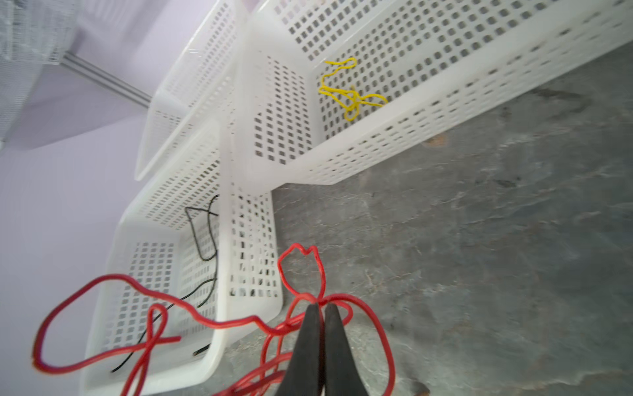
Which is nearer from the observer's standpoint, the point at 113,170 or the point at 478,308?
the point at 478,308

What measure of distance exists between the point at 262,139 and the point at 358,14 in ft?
0.69

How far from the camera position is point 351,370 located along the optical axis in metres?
0.06

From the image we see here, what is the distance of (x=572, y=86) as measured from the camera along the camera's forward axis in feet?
0.54

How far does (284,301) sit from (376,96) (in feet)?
0.80

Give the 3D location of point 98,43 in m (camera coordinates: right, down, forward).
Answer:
(-0.573, -0.355, 0.570)

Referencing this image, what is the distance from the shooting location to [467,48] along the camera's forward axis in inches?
8.30

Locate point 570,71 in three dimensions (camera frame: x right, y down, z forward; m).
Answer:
(0.189, -0.084, 0.167)

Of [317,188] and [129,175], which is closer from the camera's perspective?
[317,188]

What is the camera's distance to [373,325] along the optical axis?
199 mm

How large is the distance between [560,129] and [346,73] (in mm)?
222

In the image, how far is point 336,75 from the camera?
0.31 metres

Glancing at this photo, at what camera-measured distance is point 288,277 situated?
0.27 meters

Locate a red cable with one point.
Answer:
(205, 320)

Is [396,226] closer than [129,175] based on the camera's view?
Yes

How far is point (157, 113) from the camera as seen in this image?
539 mm

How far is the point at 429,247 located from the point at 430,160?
76 mm

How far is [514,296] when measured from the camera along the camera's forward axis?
151mm
